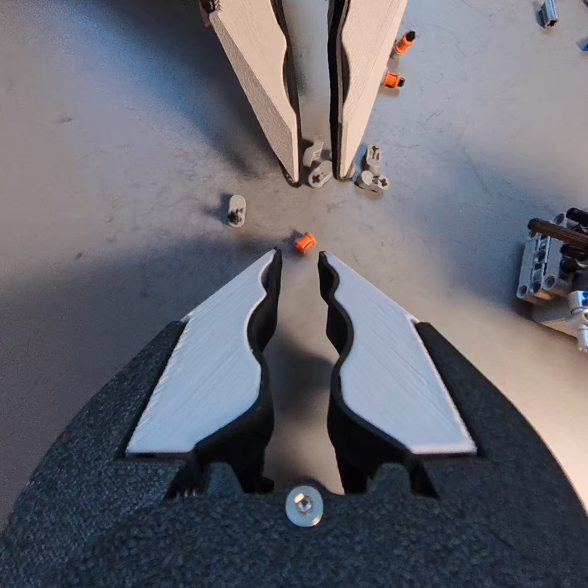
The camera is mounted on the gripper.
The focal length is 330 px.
* **the surface at column 95, row 374 depth:** 14.3 cm
* **camera range to the surface at column 4, row 263:** 15.0 cm
* **the surface at column 329, row 421 distance from lens:** 8.4 cm
* **the surface at column 119, row 37 depth:** 18.2 cm
* **the surface at column 241, row 456 camera depth:** 7.1 cm
* **depth order the surface at column 352, row 7 vs the surface at column 153, row 209 - farther:** The surface at column 153, row 209
